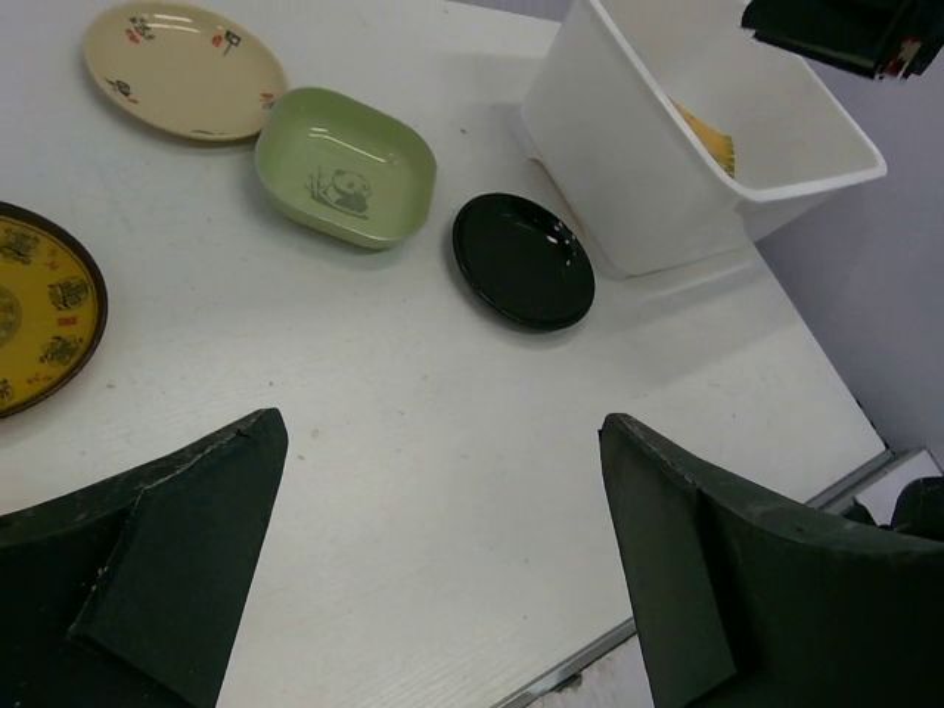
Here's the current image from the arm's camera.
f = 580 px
To be level with the black plate at 525,264, the gripper must still advance 330 mm.
The axial distance from the jaws to the yellow plate at 53,298 is 168 mm.
With respect to the gripper tips, the lateral displacement of the yellow plate at 53,298 is 246 mm left.
Lining my fingers up with the black plate at 525,264 takes a sideways move of 64 mm right.
